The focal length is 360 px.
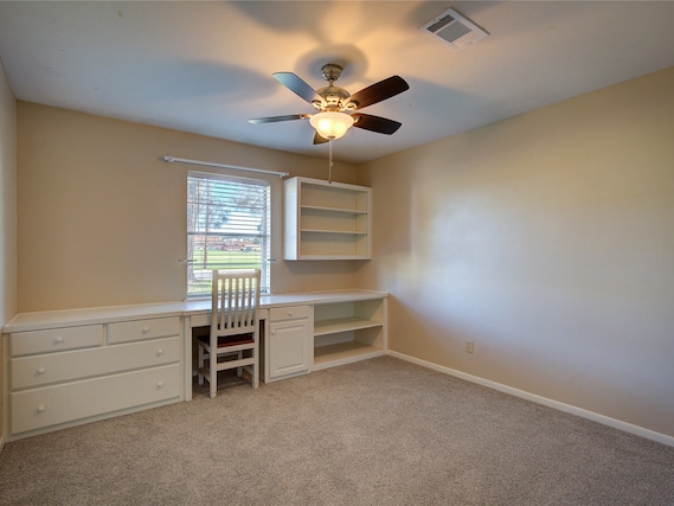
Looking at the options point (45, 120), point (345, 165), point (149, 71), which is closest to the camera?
point (149, 71)

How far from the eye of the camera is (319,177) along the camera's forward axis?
14.8 ft

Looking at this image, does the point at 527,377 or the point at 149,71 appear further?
the point at 527,377

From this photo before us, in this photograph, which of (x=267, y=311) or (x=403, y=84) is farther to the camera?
(x=267, y=311)

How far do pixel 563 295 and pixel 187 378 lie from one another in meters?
3.12

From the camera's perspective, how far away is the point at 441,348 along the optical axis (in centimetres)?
380

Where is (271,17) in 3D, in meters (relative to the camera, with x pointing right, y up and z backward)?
(-0.33, 1.20, -1.81)

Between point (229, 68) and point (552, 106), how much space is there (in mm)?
2517

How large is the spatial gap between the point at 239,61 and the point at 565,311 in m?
2.99

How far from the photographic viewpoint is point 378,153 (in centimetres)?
433

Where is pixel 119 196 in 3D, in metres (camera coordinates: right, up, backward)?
(-1.96, 0.51, -3.12)

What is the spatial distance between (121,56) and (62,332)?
6.18 ft

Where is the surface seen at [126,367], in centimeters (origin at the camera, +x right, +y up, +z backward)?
(-162, -88, -266)

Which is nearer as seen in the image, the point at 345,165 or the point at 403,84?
the point at 403,84

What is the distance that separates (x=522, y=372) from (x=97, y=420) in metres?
3.41

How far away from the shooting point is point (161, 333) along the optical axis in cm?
282

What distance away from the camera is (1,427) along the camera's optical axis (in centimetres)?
219

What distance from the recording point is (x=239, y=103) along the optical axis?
2824mm

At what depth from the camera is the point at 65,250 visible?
288 cm

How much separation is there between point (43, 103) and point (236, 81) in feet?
5.54

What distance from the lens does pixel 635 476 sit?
207 centimetres

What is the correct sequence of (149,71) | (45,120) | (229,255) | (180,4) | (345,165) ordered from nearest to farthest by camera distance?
(180,4)
(149,71)
(45,120)
(229,255)
(345,165)

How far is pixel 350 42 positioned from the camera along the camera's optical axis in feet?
6.67
